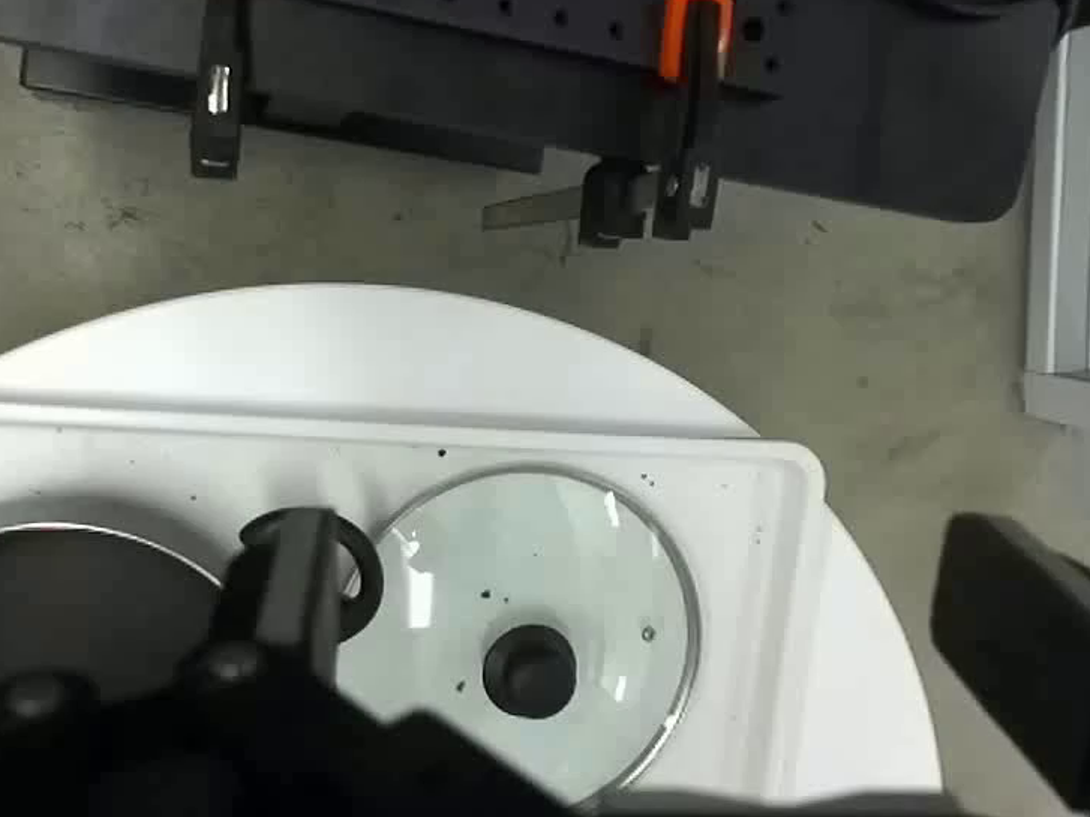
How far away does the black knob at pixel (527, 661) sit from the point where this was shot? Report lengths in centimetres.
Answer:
68.5 centimetres.
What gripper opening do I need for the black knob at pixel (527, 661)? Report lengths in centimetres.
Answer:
5.8 centimetres.
